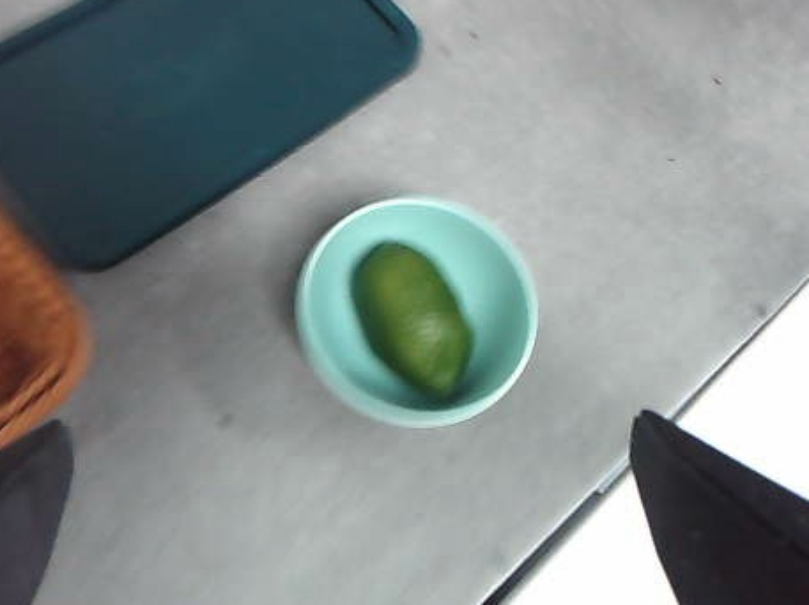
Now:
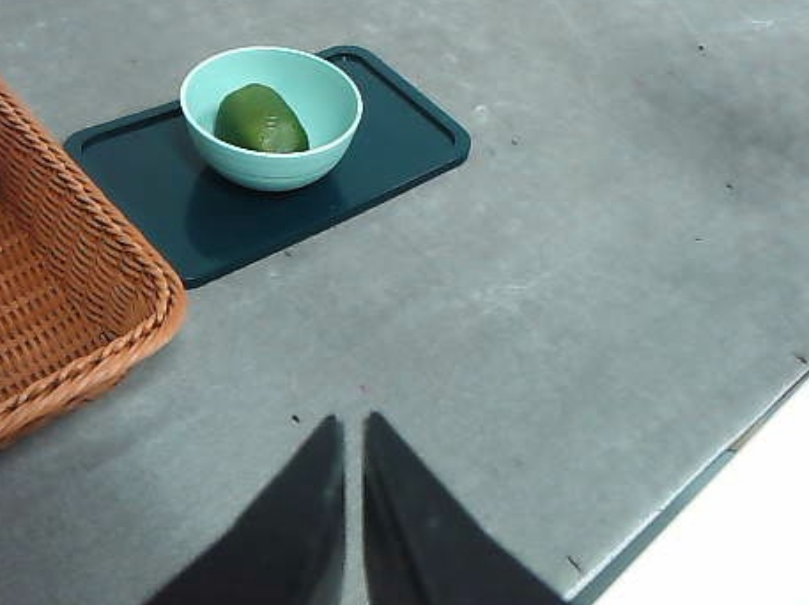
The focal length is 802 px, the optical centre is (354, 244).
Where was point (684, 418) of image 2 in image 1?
[623, 391]
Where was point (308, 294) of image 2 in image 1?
[234, 268]
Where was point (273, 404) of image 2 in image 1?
[199, 408]
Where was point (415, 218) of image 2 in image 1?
[354, 155]
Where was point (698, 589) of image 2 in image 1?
[613, 578]
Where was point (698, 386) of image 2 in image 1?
[643, 351]
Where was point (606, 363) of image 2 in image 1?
[550, 331]
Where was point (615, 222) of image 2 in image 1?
[580, 142]
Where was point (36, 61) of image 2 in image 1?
out of view
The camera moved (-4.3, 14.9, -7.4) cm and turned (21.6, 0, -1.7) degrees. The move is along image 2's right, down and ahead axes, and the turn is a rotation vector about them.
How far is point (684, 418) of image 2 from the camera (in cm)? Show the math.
Match in image 1: (623, 391)
Lens distortion: small
Without the rotation = (623, 391) rotated by (-21.6, 0, 1.7) degrees = (656, 755)
Parallax in y = 755 − 418 = 337 px
Pixels from centre = 755 − 244 = 511 px
Depth = (focal length × move down − pixels from centre × move ahead) / parallax = (802 × 14.9 − 511 × (-7.4)) / 337 = (11949.8 − (-3781.4)) / 337 = 15731.2 / 337 = 46.7 cm
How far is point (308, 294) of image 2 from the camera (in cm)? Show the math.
Match in image 1: (234, 268)
Lens distortion: small
Without the rotation = (234, 268) rotated by (-21.6, 0, 1.7) degrees = (218, 585)
Parallax in y = 585 − 294 = 291 px
Pixels from centre = 585 − 244 = 341 px
Depth = (focal length × move down − pixels from centre × move ahead) / parallax = (802 × 14.9 − 341 × (-7.4)) / 291 = (11949.8 − (-2523.4)) / 291 = 14473.2 / 291 = 49.7 cm
